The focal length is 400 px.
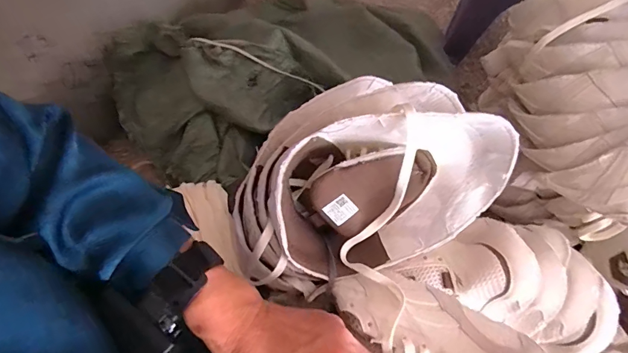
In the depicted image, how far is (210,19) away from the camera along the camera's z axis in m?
0.828

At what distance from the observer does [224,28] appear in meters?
0.841

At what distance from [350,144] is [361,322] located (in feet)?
0.500

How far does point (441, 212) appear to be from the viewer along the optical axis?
1.183 ft

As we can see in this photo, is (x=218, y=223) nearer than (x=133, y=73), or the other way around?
(x=218, y=223)

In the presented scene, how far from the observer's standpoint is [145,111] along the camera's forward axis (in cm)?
79.9

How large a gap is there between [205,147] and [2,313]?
1.846 ft

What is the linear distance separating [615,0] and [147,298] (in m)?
0.567

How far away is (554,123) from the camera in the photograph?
44.5 cm

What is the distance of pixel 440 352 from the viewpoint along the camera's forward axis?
12.66 inches

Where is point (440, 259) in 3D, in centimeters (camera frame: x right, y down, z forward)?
(12.4, 8.2, 39.6)

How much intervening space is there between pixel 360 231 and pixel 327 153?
0.081 m

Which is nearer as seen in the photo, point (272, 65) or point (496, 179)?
point (496, 179)

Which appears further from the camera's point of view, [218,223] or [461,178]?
[218,223]

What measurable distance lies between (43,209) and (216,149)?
490 mm

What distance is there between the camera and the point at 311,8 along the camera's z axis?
0.862m

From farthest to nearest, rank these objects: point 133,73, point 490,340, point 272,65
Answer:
point 133,73, point 272,65, point 490,340

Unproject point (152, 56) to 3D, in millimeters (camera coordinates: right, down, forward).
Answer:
(-332, -246, 829)

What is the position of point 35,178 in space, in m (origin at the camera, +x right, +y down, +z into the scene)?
(-0.180, 0.001, 0.260)

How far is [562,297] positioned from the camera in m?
0.381

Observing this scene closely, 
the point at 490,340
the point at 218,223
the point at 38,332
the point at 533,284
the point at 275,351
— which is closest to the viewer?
the point at 38,332

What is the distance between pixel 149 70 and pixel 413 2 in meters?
0.780

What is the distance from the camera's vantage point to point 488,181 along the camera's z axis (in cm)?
33.8
